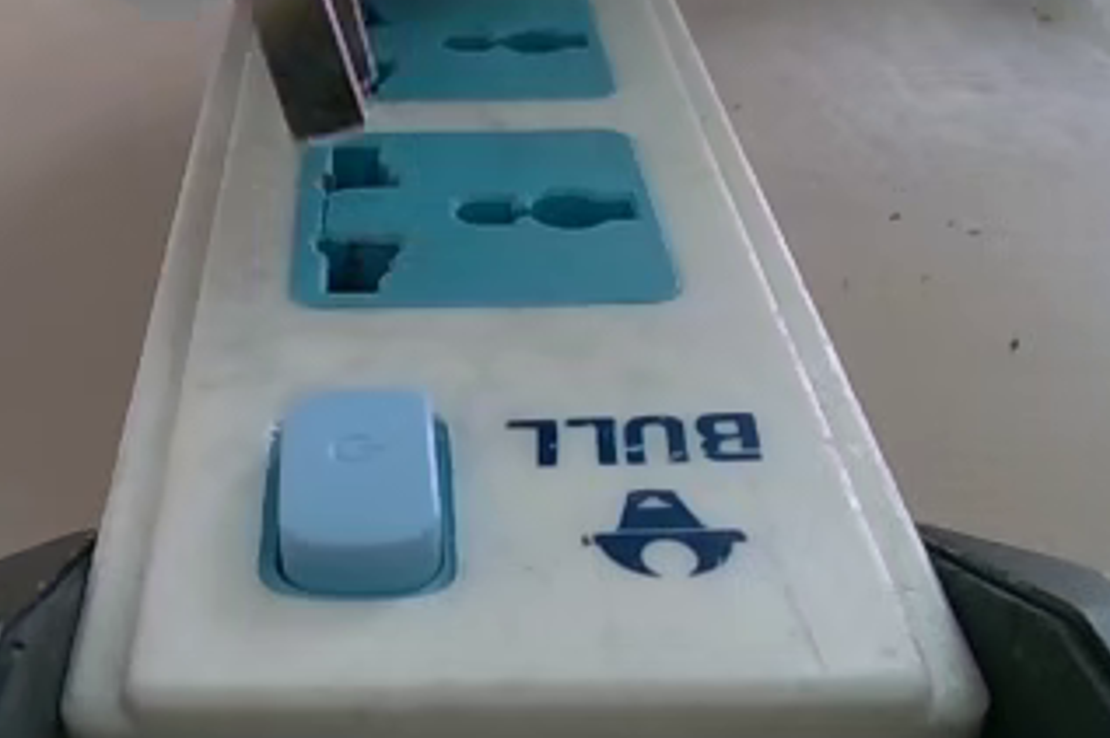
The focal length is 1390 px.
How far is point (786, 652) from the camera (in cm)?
8.3
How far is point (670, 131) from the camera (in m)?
0.14
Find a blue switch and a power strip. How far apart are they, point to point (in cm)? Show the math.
Blue switch: pixel (358, 470), depth ~ 9.2 cm
Power strip: pixel (516, 606), depth ~ 8.8 cm
Gap across the image ~ 1.3 cm
Depth gap = 9.2 - 8.8 = 0.4 cm
Total distance = sqrt(gap across the image**2 + depth gap**2) = sqrt(1.3**2 + 0.4**2) = 1.4 cm
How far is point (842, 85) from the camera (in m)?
0.22
